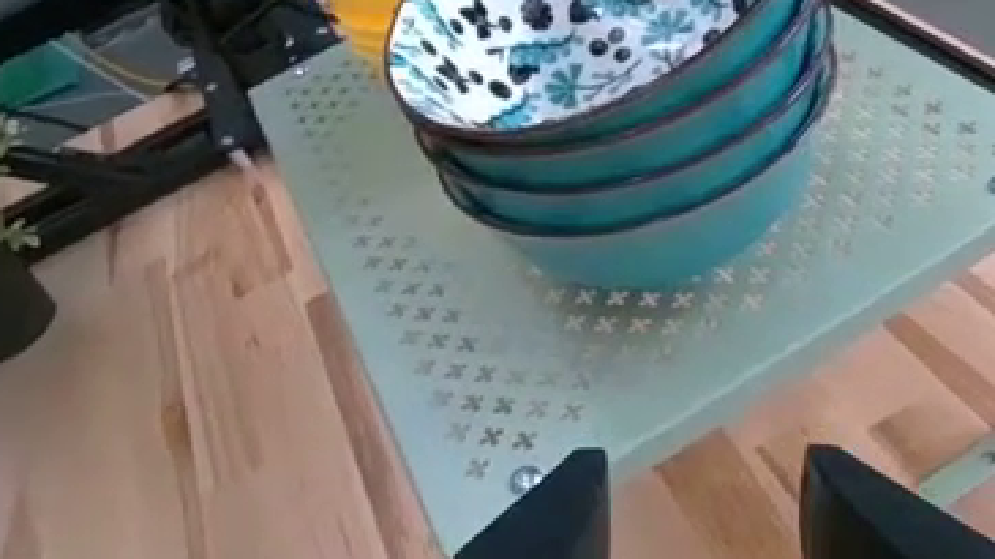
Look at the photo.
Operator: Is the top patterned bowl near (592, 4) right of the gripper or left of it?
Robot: left
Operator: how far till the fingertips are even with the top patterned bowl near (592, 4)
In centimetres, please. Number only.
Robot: 20.4
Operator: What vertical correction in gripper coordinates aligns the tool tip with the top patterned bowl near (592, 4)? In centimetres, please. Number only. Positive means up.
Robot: 5.5
